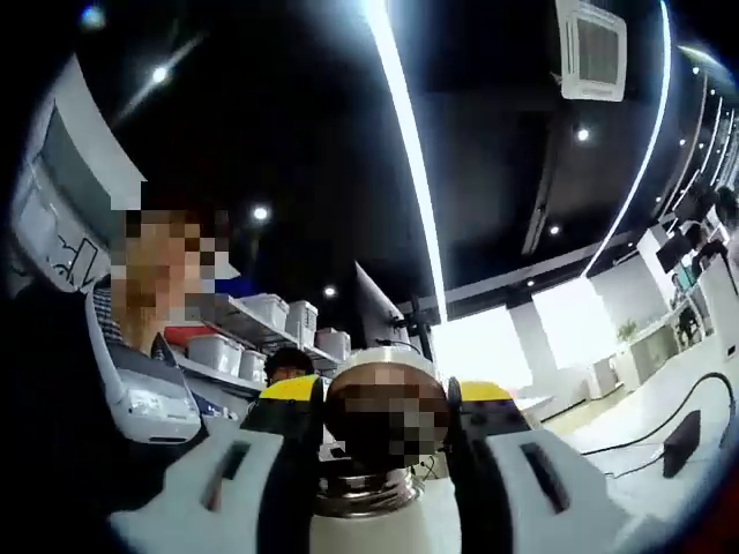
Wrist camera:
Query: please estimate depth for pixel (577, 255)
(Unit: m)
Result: Around 3.683 m
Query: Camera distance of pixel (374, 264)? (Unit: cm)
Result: Around 335.7 cm
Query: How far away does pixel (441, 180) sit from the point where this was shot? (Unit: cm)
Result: Around 242.3 cm
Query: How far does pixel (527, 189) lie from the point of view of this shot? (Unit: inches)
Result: Around 100.3 in
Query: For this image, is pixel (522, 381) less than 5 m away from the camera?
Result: Yes
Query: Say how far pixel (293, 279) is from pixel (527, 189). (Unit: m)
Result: Around 3.424 m
